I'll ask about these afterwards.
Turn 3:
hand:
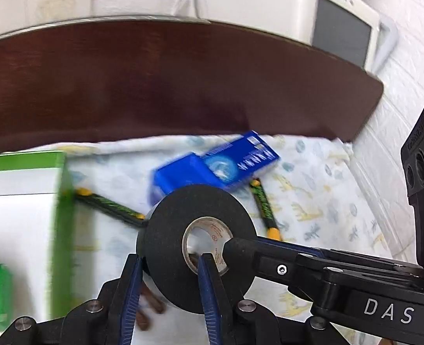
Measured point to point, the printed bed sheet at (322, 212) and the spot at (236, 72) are 21.7 cm apart.
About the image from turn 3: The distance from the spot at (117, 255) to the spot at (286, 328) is 18.2 cm.
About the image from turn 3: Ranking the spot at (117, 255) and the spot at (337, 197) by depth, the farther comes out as the spot at (337, 197).
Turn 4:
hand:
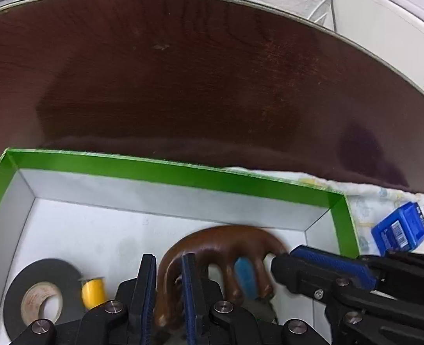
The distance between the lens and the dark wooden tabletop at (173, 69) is 14.5 cm.
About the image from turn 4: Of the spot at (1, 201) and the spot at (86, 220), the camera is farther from the spot at (86, 220).
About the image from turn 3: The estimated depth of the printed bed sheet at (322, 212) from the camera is 31.4 cm.
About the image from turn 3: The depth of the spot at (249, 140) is 30.7 cm.
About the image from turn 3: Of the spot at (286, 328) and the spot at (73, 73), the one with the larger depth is the spot at (73, 73).
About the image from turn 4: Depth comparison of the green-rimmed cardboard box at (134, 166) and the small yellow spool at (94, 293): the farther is the green-rimmed cardboard box.
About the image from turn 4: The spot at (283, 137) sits 20.2 cm from the camera.
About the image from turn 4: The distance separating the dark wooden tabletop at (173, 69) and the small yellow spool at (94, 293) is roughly 14.3 cm.
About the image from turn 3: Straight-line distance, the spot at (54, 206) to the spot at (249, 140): 23.7 cm.
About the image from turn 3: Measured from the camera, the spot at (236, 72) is 24.5 cm away.
